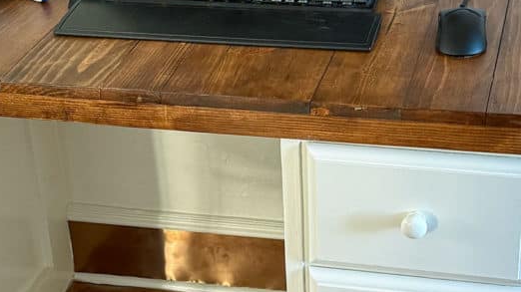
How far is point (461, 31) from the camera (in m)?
1.328
